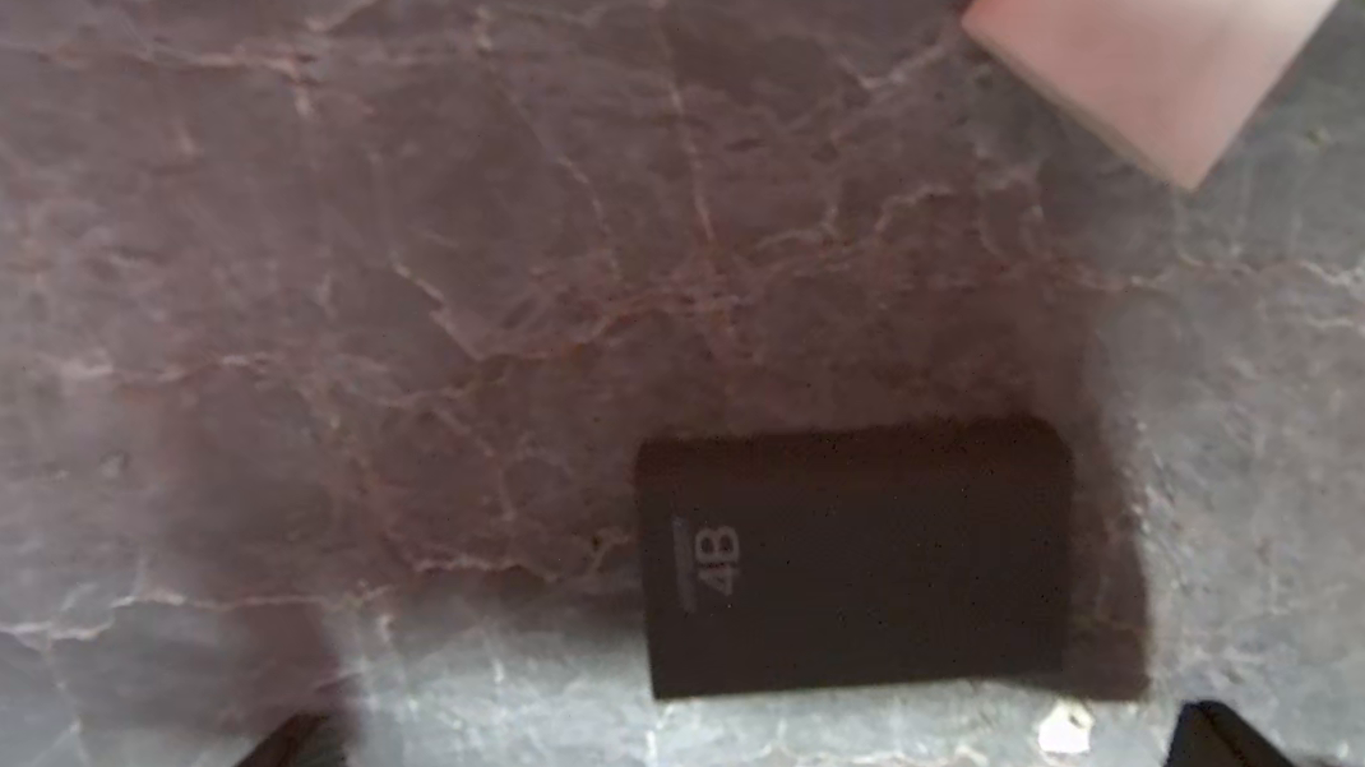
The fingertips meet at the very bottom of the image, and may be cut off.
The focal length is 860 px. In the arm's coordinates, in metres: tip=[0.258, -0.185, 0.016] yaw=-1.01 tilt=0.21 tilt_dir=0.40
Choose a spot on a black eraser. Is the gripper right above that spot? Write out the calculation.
Black eraser: at (851, 562)
Going straight down, the gripper lands at: (755, 702)
Error right in the picture ≈ 0.010 m
Error up in the picture ≈ 0.023 m
Picture right, in the arm's axes = (cos(yaw), sin(yaw)) = (cos(-1.01), sin(-1.01)) = (0.532, -0.847)
Picture up, in the arm's axes = (-sin(yaw), cos(yaw)) = (0.847, 0.532)
Move = error right × picture right + error up × picture up = 0.010 × (0.532, -0.847) + 0.023 × (0.847, 0.532) = (0.025, 0.004) m
New position = tip + move = (0.258, -0.185) + (0.025, 0.004) = (0.283, -0.181) m
Length of the move = √(0.025² + 0.004²) = 0.025 m
Lined up (within 0.02 m)? 0.025 ≥ 0.02, so no
